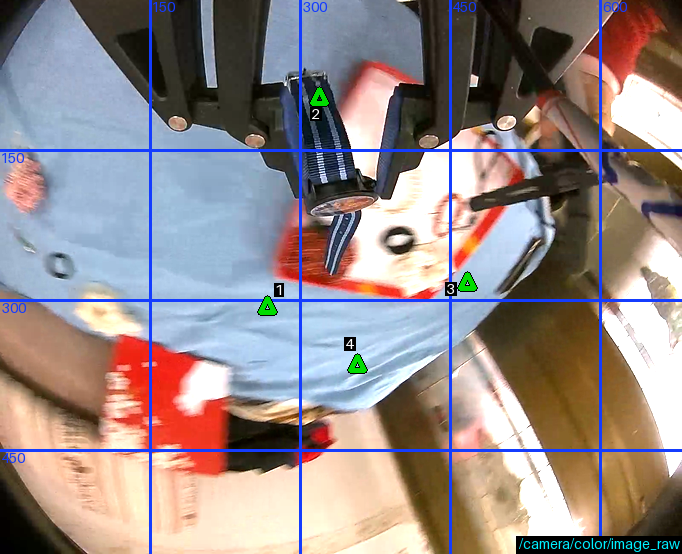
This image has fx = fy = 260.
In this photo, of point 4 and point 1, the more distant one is point 4.
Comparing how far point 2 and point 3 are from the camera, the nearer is point 2.
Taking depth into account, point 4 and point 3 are 0.304 metres apart.
